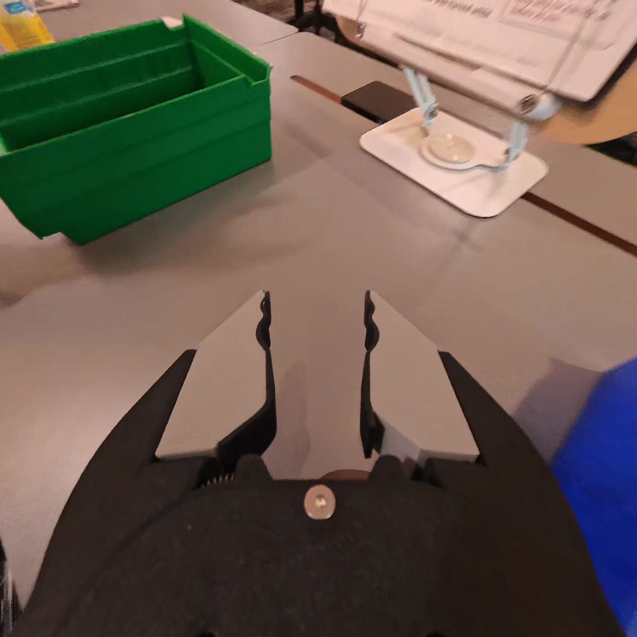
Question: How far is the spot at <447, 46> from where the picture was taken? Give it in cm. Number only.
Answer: 23.6

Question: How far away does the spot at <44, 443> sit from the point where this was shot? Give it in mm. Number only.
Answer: 206

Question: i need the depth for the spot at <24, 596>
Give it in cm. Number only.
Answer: 16.5

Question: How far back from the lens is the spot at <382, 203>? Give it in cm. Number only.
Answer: 33.7

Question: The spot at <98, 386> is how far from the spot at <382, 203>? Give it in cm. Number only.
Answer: 35.3

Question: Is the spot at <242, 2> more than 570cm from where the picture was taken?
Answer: No.

